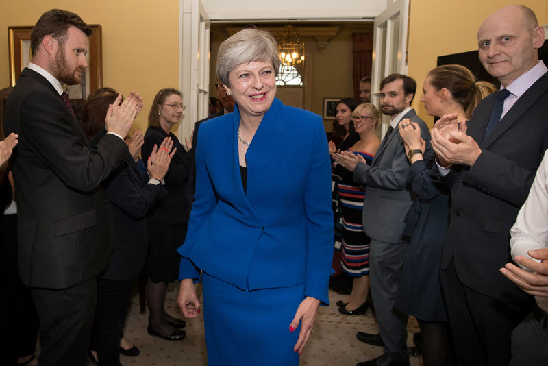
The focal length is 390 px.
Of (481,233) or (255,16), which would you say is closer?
(481,233)

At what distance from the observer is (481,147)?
5.32ft

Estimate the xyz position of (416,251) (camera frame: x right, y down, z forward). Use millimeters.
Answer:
(770, 373, 2139)

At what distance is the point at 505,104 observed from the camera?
1696 mm

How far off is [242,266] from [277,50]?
0.80 m

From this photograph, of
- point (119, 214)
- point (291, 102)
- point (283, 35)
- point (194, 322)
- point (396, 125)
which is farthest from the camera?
point (291, 102)

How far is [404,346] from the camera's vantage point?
8.34ft

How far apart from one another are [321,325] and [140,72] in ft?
11.5

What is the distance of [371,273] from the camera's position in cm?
271

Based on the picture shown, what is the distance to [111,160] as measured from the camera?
1.80 m

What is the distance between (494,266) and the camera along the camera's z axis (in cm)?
154

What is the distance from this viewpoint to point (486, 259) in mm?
1564

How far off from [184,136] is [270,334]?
3588 millimetres

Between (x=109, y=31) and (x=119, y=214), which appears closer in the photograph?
(x=119, y=214)

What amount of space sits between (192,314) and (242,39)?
1.08m

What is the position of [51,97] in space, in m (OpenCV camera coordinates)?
(-0.94, -0.36, 1.66)

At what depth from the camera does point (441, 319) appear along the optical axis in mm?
2098

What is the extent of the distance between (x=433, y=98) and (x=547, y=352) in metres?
1.63

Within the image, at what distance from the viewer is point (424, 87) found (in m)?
2.44

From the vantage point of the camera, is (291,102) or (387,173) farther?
(291,102)

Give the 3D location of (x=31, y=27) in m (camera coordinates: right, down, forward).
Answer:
(-2.83, -1.81, 4.60)

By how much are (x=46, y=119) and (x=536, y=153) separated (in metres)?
1.95

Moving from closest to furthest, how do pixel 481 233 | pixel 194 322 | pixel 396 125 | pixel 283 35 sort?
1. pixel 481 233
2. pixel 396 125
3. pixel 194 322
4. pixel 283 35
